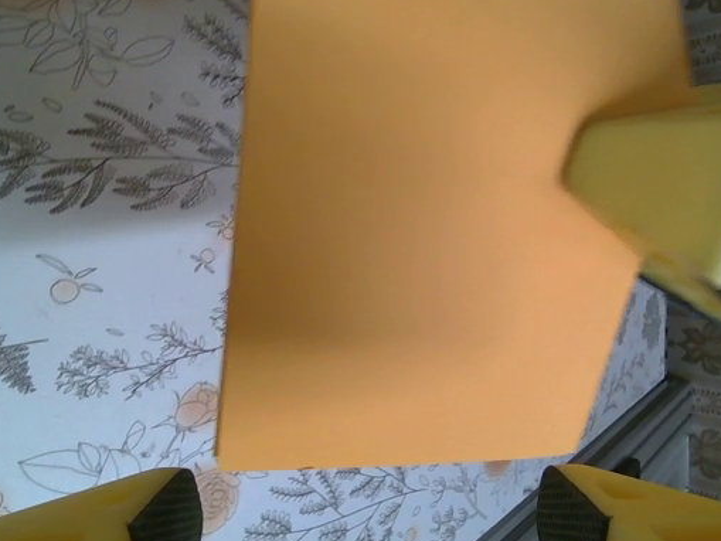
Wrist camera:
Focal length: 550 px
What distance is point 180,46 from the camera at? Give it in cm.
20.1
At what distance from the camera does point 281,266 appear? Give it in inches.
4.3
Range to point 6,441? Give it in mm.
165
